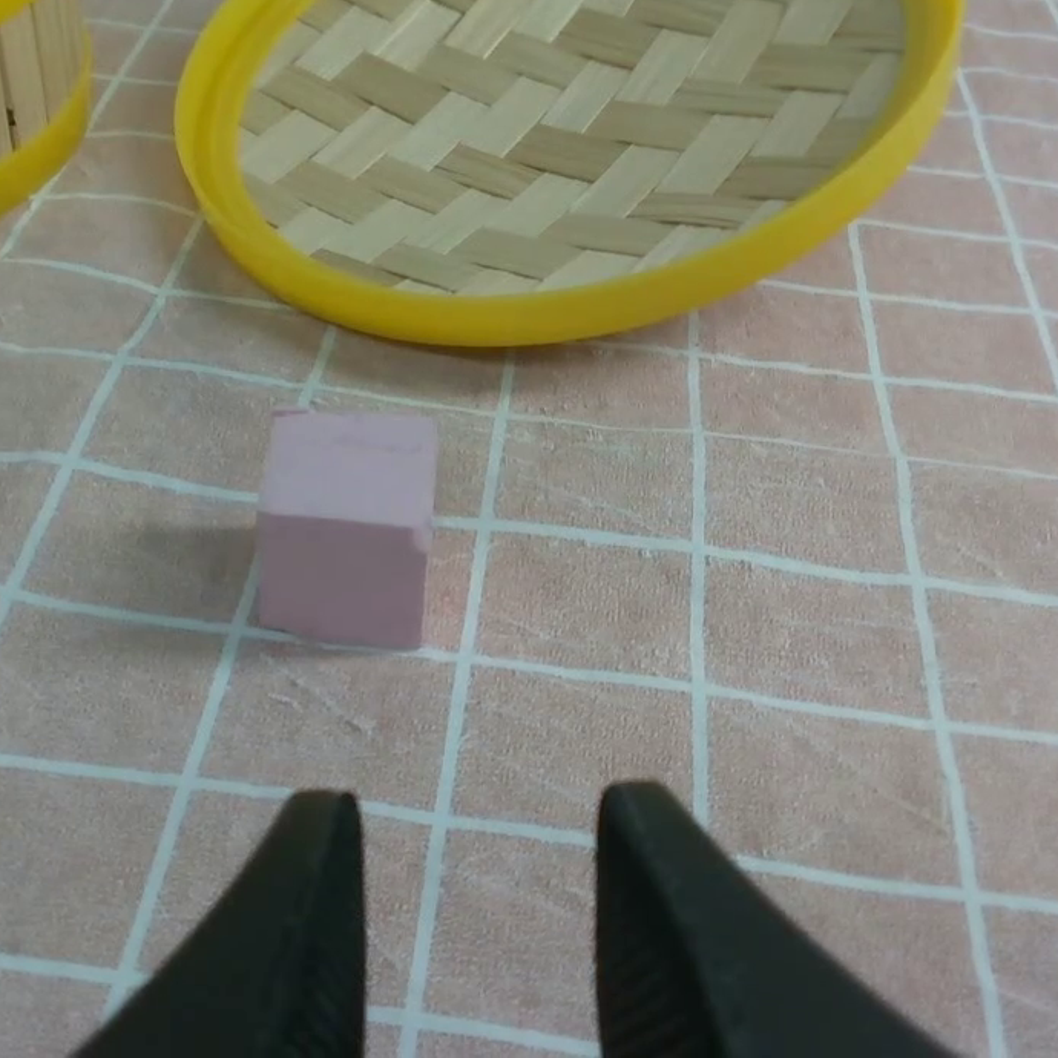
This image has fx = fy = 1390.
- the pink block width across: 3.3 cm
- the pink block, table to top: 3.5 cm
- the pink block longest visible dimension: 4.7 cm
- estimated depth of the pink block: 26.8 cm
